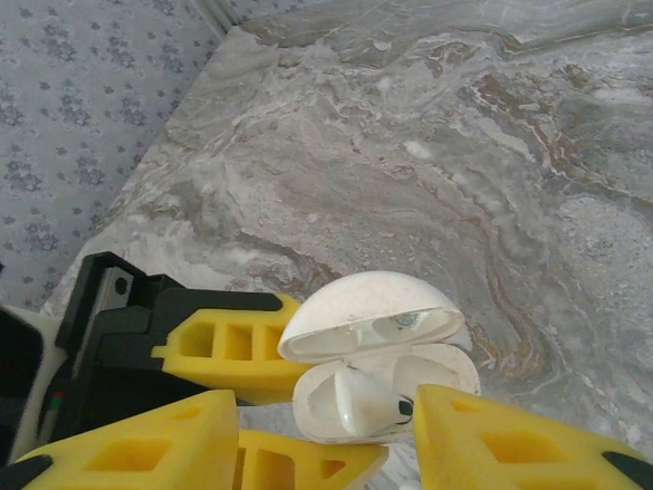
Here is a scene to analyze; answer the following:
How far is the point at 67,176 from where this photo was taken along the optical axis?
0.617 m

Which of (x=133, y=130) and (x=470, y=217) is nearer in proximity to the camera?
(x=470, y=217)

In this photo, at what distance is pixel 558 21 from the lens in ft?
1.292

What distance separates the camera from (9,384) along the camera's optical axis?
119 mm

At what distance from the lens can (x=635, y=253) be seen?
0.268 metres

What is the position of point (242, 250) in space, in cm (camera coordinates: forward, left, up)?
(43.7, 8.4, -0.6)

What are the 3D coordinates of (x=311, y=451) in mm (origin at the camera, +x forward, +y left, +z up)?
(113, 4, -54)

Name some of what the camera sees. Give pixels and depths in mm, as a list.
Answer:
- open charging case (431, 368): 110 mm
- earbud (366, 402): 100 mm

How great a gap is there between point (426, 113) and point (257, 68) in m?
0.310

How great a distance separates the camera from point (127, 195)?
60.8 cm

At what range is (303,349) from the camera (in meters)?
0.112

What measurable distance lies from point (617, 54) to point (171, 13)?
0.643 m

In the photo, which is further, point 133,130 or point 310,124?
point 133,130

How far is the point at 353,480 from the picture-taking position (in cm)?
11.0

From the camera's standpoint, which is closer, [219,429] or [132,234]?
[219,429]

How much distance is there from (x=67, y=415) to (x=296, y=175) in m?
0.359

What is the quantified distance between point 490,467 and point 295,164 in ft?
1.402

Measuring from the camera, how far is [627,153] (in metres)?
0.302
